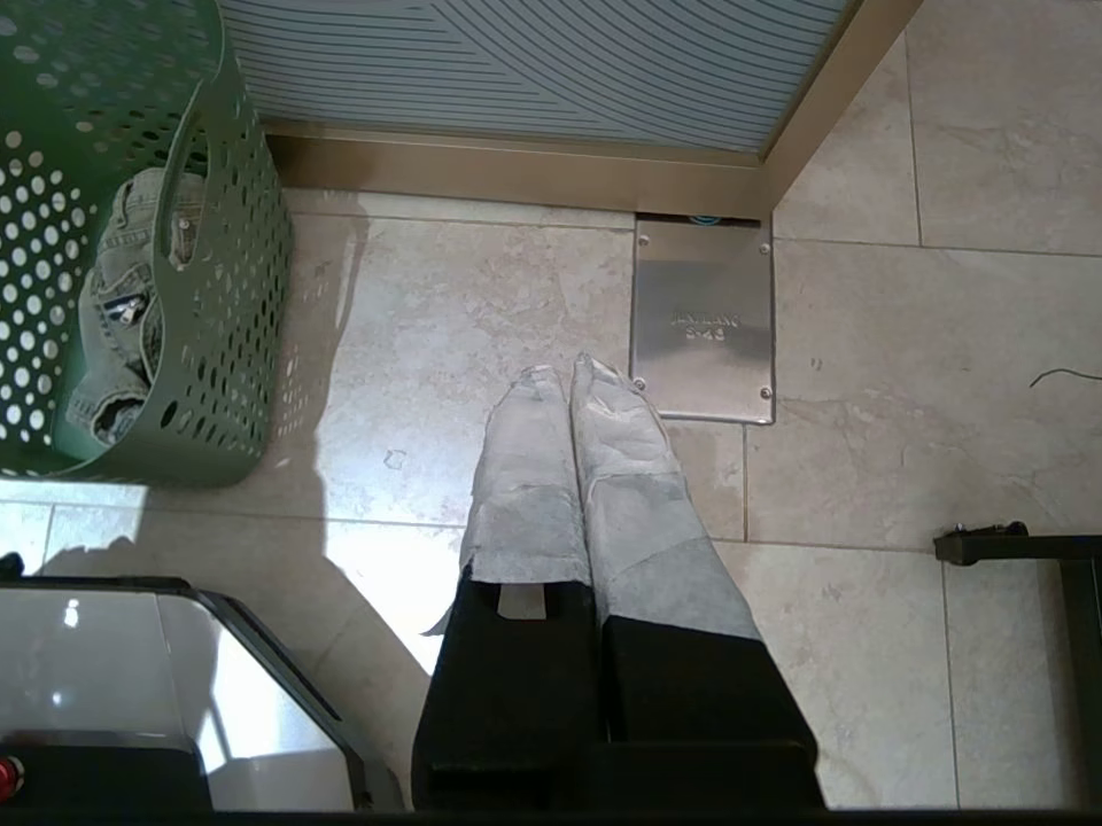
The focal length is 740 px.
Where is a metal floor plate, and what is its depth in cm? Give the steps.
Pixel: (703, 321)
Opposite edges: (701, 419), (707, 221)
Size in pixels = √((707 - 701)² + (419 - 221)²) = 198 px
Real size ≈ 22.4 cm
Distance from the camera = focal length · real size / size in pixels = 740 · 22.4 / 198 = 83.7 cm
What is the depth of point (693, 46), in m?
0.570
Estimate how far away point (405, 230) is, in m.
0.827
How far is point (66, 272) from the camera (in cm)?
76.7
